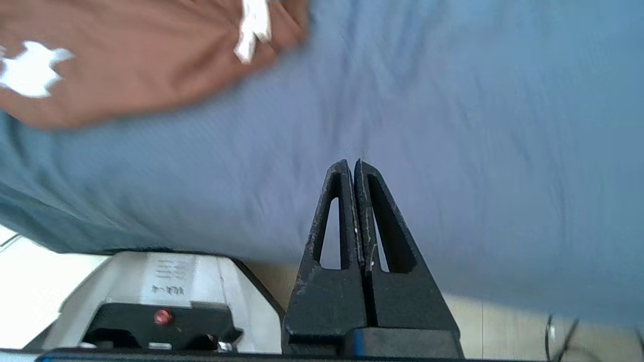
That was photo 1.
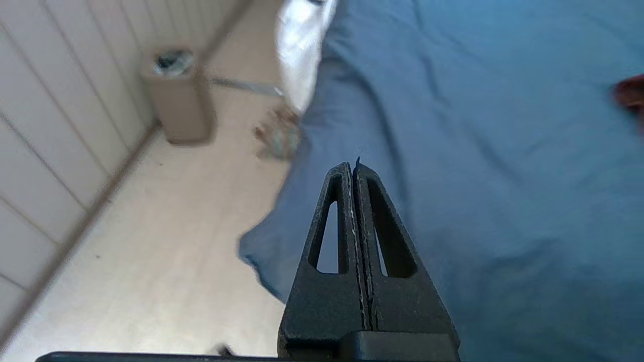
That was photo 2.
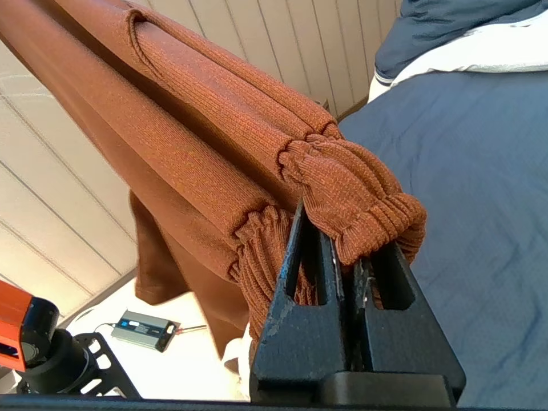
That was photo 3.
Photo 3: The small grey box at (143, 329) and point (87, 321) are 28.7 cm apart.
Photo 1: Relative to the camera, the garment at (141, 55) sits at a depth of 39.3 cm.
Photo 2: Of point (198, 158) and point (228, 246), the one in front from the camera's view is point (228, 246).
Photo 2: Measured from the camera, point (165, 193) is 117.6 cm away.
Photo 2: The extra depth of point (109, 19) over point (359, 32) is 46.7 cm.
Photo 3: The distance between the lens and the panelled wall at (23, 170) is 116.2 cm.
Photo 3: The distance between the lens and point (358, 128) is 84.3 cm.
